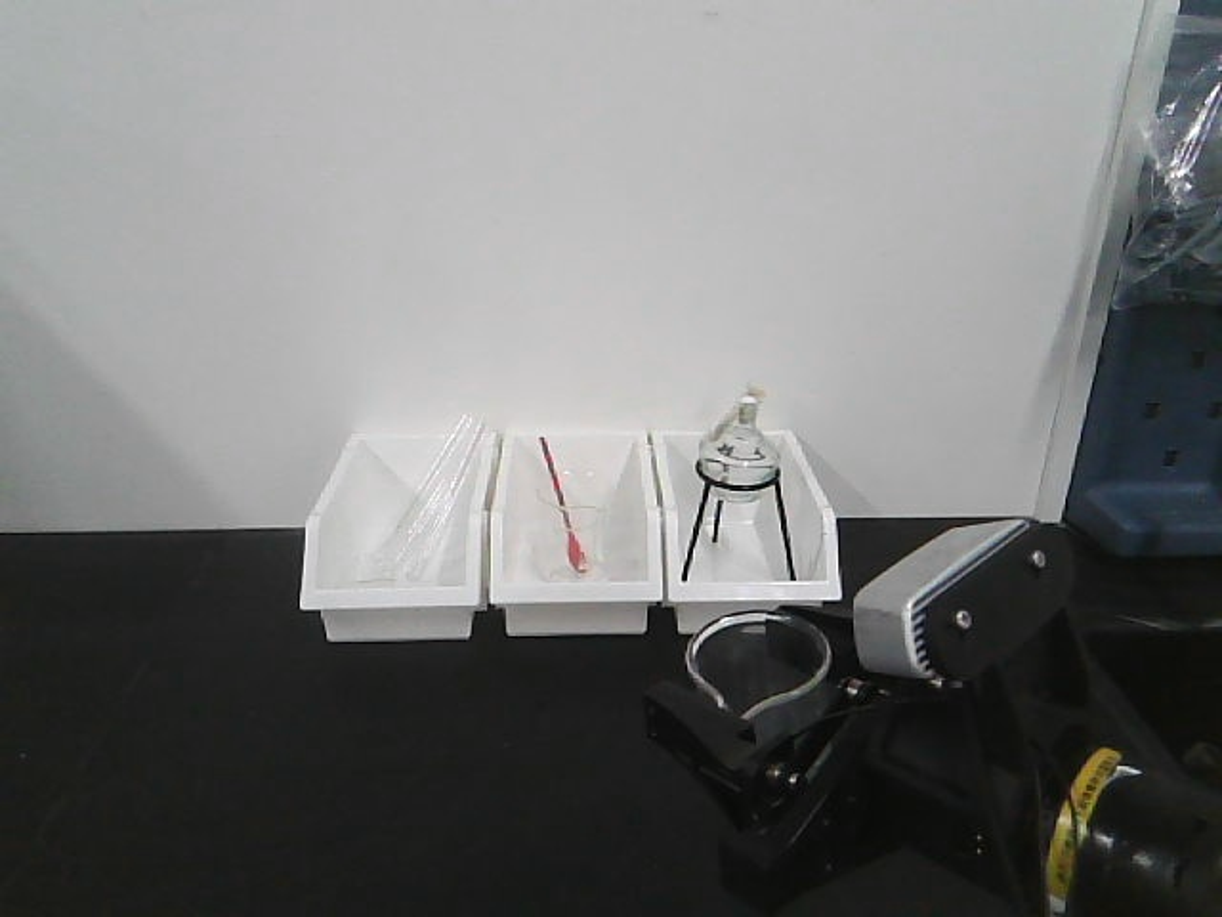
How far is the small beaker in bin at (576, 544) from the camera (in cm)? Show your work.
Real size ≈ 7.0 cm
Opposite edges: (543, 544), (610, 544)
Size in pixels = 610 − 543 = 67 px
Focal length ≈ 940 px
Distance = focal length × real size ÷ size in pixels = 940 × 7.0 ÷ 67 = 98.2 cm
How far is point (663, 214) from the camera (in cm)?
92.2
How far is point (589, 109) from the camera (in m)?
0.880
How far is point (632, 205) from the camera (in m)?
0.919
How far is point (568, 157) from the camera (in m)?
0.897
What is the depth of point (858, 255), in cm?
94.6
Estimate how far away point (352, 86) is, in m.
0.872
